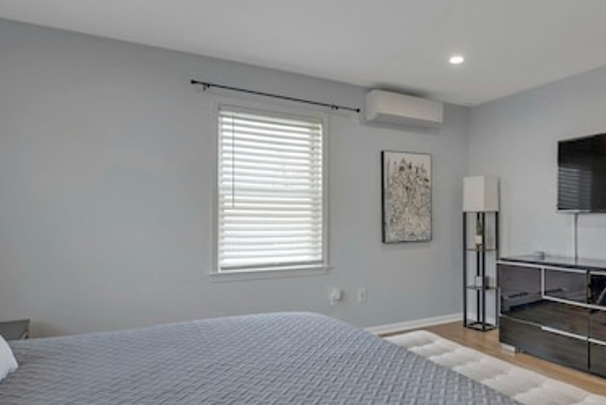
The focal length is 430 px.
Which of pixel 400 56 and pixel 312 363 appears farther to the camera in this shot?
pixel 400 56

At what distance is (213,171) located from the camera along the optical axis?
11.9 ft

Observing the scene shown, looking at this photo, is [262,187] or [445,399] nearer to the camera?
[445,399]

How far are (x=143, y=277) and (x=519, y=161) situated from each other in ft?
11.9

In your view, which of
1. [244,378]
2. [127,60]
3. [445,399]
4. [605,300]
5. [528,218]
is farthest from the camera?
[528,218]

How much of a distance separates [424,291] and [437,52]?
7.97 feet

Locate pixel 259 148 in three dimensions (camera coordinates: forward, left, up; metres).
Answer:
(3.81, 0.34, 0.45)

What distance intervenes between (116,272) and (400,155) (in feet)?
9.05

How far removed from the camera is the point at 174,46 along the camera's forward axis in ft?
11.5

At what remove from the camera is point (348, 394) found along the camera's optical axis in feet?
4.28

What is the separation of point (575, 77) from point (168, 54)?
3482 millimetres

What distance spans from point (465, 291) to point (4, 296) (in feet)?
12.8

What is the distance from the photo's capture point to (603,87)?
347 centimetres

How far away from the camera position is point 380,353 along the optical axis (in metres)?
1.70

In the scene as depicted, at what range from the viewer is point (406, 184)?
4375 millimetres

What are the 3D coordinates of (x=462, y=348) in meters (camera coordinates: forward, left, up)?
(2.34, -0.92, -0.84)

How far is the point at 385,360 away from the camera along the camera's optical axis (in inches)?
63.7

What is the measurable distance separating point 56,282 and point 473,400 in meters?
2.95

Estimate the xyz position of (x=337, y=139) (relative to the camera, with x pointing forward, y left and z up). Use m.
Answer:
(4.10, -0.35, 0.59)

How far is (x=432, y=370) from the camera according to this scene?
1.51 m

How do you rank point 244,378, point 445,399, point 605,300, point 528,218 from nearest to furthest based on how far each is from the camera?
point 445,399, point 244,378, point 605,300, point 528,218

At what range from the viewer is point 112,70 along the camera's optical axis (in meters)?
3.38

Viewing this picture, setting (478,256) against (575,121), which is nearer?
(575,121)
